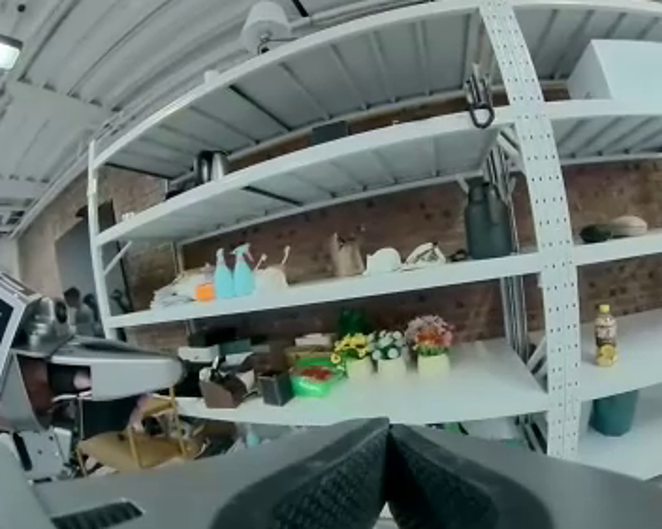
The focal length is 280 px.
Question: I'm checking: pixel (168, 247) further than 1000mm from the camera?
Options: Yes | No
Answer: Yes

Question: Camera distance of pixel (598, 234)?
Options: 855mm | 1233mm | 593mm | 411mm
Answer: 593mm

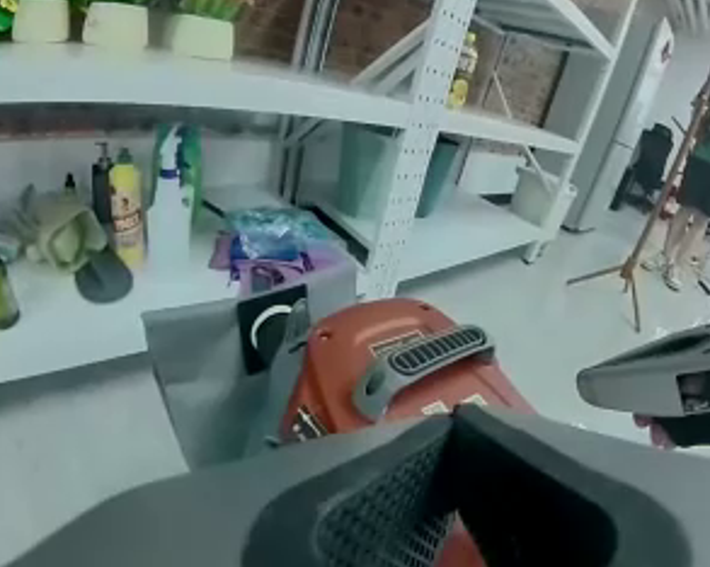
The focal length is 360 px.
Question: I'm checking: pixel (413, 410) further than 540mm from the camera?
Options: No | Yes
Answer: No

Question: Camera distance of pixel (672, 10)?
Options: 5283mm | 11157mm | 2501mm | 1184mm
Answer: 2501mm

